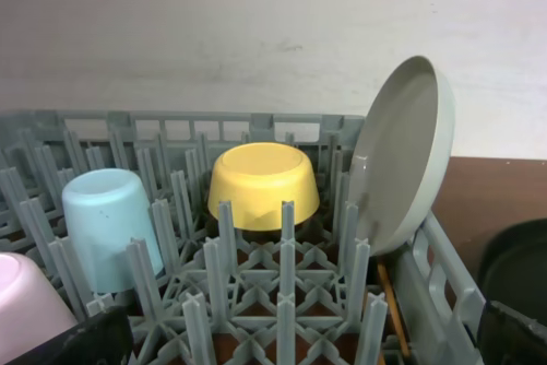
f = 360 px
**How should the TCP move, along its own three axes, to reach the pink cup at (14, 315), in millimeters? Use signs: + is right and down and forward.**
(-147, 59, 62)

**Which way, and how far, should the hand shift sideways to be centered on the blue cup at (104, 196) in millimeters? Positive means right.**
-149

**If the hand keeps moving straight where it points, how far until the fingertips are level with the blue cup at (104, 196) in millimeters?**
162

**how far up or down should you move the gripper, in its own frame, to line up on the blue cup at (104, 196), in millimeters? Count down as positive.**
41

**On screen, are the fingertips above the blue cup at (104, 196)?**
no

